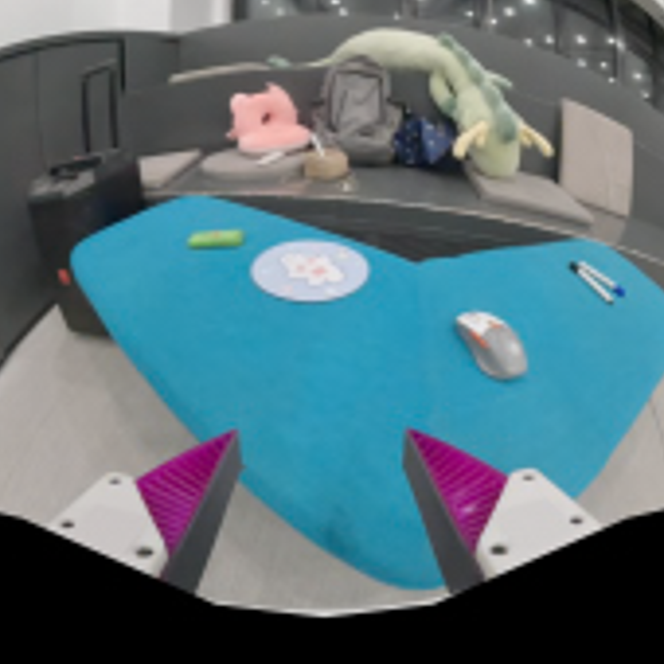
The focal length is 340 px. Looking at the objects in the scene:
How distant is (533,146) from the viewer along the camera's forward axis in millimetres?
1136

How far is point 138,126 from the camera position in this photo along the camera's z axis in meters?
1.271

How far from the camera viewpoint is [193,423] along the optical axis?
0.366 meters

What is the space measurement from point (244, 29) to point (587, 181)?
200.0 cm

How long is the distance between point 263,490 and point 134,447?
613 millimetres

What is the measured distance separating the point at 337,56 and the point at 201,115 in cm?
71.1

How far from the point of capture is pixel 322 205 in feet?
2.982

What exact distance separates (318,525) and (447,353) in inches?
10.73

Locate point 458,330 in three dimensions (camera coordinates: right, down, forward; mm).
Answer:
(183, -1, 472)

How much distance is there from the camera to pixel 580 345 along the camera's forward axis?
0.446 meters

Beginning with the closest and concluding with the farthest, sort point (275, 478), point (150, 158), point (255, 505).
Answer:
point (275, 478)
point (255, 505)
point (150, 158)

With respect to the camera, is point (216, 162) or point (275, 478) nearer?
point (275, 478)

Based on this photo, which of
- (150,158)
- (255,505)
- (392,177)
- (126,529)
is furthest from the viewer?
(150,158)

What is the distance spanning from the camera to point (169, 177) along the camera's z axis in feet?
3.374

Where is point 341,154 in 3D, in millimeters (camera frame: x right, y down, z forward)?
(35, -586, 1025)

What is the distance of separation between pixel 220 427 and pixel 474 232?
84.6 centimetres

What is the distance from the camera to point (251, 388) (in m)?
0.388

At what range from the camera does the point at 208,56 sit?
1.438 metres

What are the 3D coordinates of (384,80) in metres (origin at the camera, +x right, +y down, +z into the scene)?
(0.205, -0.935, 1.012)

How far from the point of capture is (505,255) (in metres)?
0.665

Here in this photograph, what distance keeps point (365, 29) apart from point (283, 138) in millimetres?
973

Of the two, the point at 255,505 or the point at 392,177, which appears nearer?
the point at 255,505

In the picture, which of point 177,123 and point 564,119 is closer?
point 564,119
